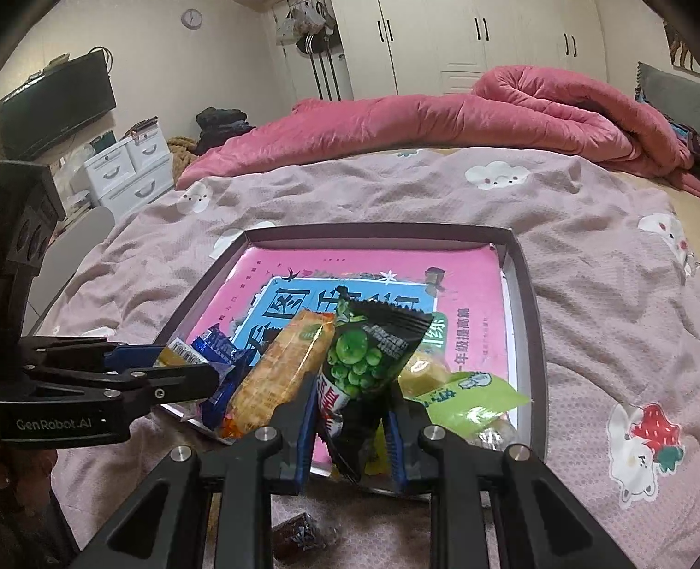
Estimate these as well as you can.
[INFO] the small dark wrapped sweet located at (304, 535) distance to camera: 4.0 inches
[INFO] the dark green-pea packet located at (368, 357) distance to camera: 3.4 inches
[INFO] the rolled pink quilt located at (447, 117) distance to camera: 21.3 inches
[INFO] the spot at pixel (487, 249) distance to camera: 9.7 inches
